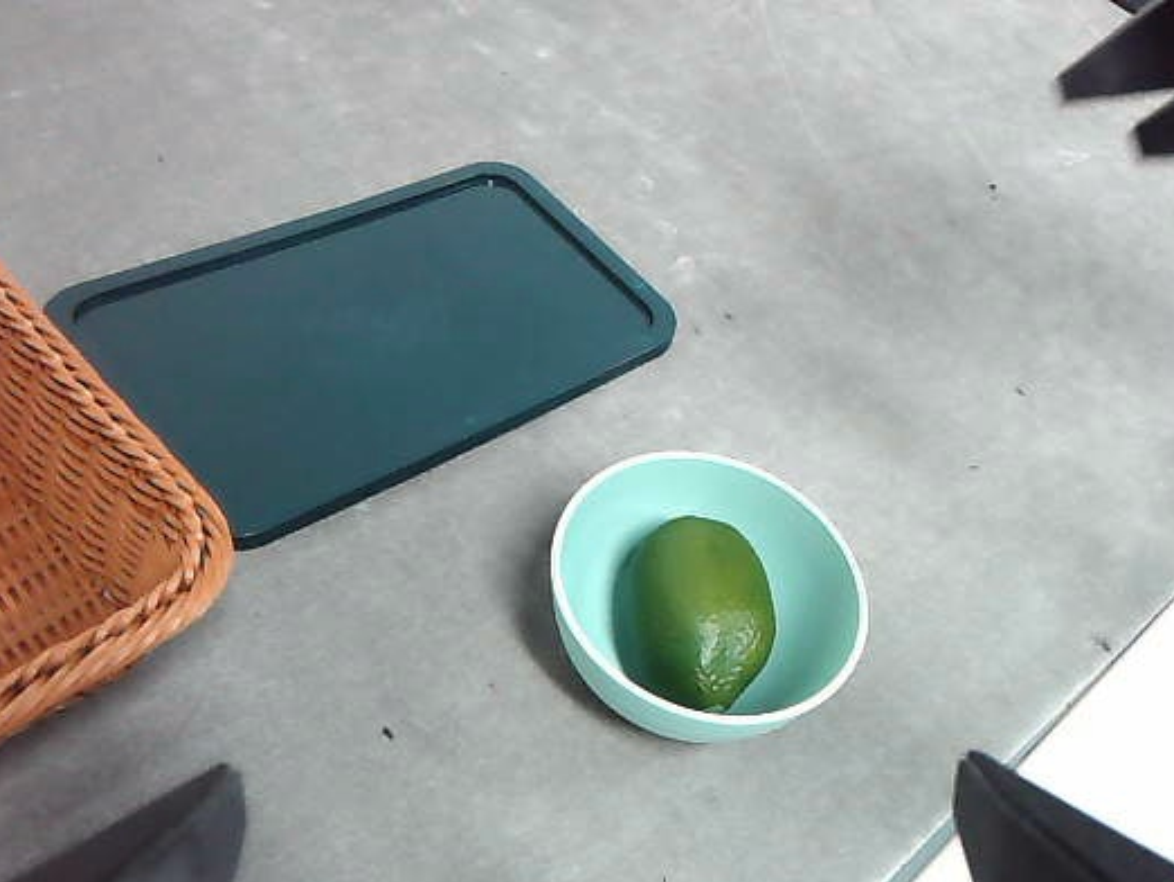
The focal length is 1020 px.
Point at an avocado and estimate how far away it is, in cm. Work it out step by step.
Pixel: (698, 610)
Endpoints: (636, 620), (772, 605)
Size in pixels = √((772 − 636)² + (620 − 605)²) = 137 px
Real size ≈ 5.3 cm
Distance = focal length × real size ÷ size in pixels = 1020 × 5.3 ÷ 137 = 39.5 cm
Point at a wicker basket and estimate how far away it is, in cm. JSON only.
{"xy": [25, 565], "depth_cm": 37.8}
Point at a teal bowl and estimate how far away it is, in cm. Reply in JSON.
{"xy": [588, 543], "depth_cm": 40.9}
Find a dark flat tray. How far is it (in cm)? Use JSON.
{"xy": [351, 338], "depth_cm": 48.9}
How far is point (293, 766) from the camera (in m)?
0.362
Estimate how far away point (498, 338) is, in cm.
50.7
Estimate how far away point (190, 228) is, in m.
0.518
